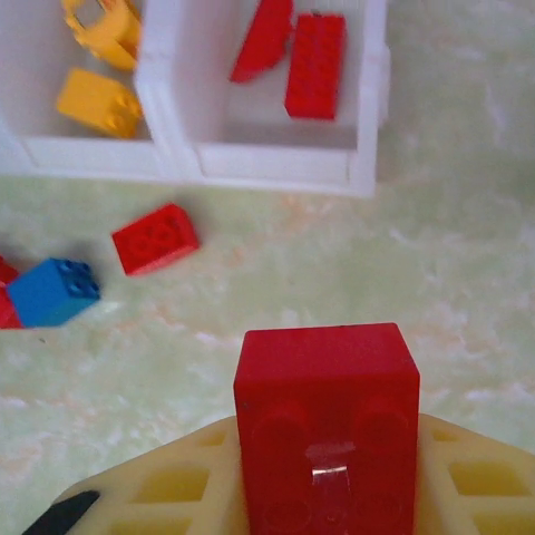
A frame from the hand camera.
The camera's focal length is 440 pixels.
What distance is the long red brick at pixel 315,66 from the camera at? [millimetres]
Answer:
I'd say 275mm.
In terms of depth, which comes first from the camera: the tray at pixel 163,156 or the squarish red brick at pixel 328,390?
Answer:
The squarish red brick, I think.
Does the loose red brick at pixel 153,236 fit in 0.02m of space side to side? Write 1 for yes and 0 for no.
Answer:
0
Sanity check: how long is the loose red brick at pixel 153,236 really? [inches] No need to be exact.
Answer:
Somewhere around 2in.
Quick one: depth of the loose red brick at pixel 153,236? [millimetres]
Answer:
It's about 284mm away.
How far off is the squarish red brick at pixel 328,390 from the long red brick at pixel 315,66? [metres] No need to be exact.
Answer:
Best guess: 0.25m.
